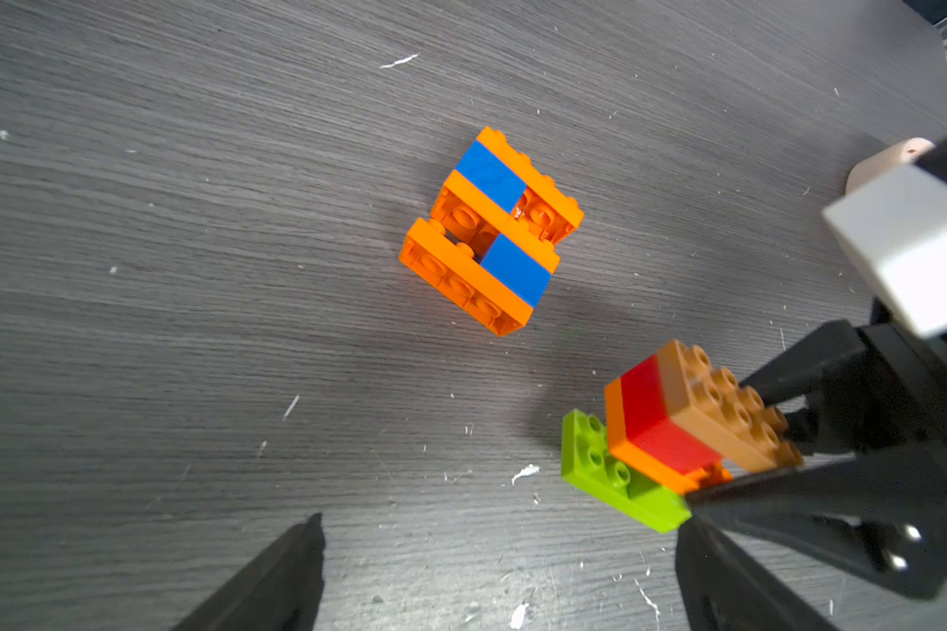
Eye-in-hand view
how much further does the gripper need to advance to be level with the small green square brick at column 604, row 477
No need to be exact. 6 cm
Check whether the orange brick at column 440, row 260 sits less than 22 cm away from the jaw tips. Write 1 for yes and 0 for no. 1
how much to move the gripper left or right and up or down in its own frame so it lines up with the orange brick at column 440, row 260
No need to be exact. 2 cm to the left, 4 cm up
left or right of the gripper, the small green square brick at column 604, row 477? right
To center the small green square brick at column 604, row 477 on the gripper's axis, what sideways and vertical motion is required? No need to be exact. 5 cm to the right, 4 cm down
